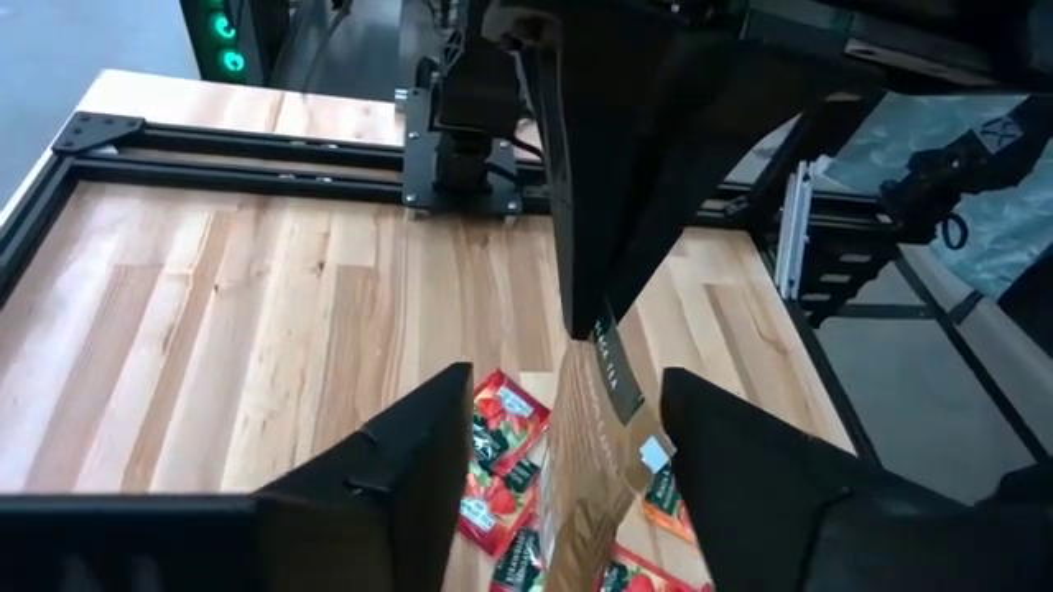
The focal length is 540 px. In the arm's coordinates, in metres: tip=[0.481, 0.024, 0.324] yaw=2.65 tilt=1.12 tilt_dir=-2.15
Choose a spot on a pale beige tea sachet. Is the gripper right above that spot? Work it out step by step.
Pale beige tea sachet: at (596, 469)
Spot straight below the gripper: (567, 424)
Gap right in the picture ~ 0.004 m
Gap up in the picture ~ -0.012 m
Picture right, in the arm's axes = (cos(yaw), sin(yaw)) = (cos(2.65), sin(2.65)) = (-0.882, 0.472)
Picture up, in the arm's axes = (-sin(yaw), cos(yaw)) = (-0.472, -0.882)
Move = gap right * picture right + gap up * picture up = 0.004 * (-0.882, 0.472) + (-0.012) * (-0.472, -0.882) = (0.002, 0.012) m
New position = tip + move = (0.481, 0.024) + (0.002, 0.012) = (0.483, 0.036) m
Distance to move = sqrt(0.002**2 + 0.012**2) = 0.012 m
Lined up (within 0.02 m)? 0.012 < 0.02, so yes
